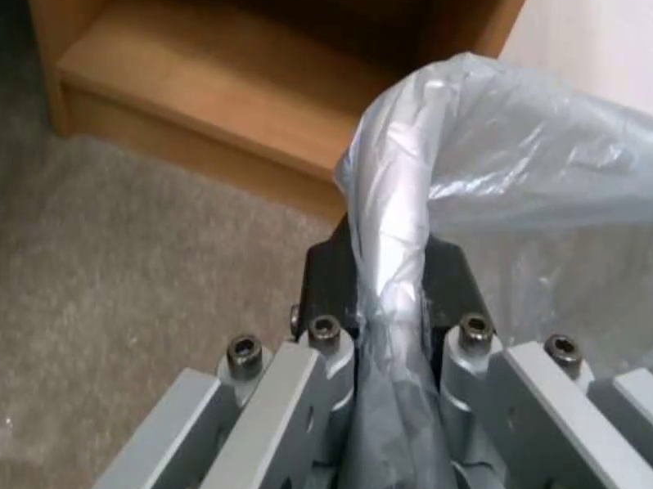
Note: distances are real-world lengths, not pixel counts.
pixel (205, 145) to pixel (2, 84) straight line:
21.3 cm
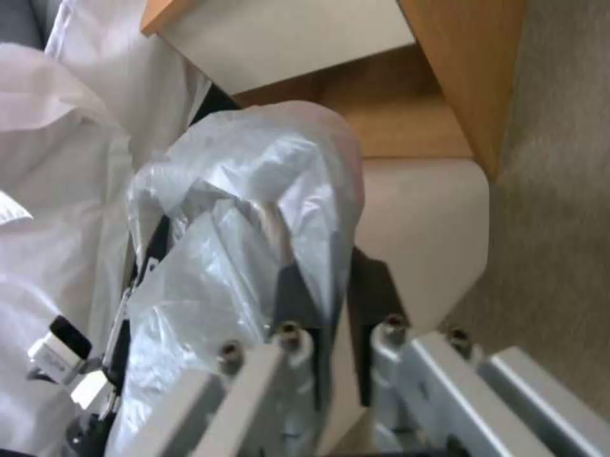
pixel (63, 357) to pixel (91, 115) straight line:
25.5 cm
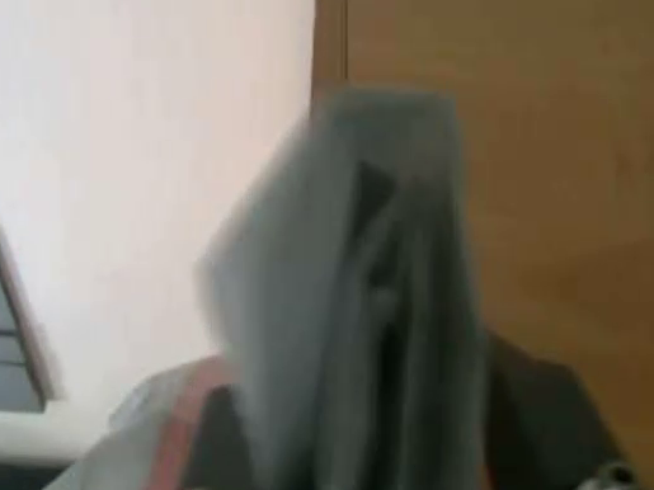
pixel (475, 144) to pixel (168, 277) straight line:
32.5 cm
